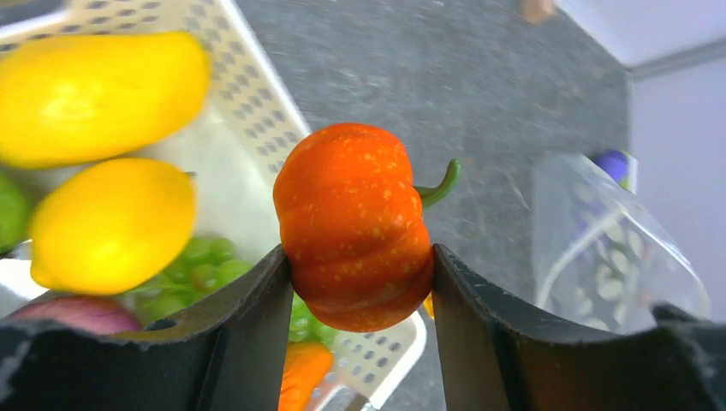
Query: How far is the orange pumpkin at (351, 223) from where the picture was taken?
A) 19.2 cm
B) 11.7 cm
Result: B
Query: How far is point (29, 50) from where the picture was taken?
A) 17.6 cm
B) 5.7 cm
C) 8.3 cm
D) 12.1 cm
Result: A
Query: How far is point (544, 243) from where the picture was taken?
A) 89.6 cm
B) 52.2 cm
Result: B
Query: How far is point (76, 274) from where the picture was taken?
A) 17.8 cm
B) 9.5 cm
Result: A
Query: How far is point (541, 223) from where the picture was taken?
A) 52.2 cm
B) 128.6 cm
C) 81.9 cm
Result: A
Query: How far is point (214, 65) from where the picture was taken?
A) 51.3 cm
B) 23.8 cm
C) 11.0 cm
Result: B
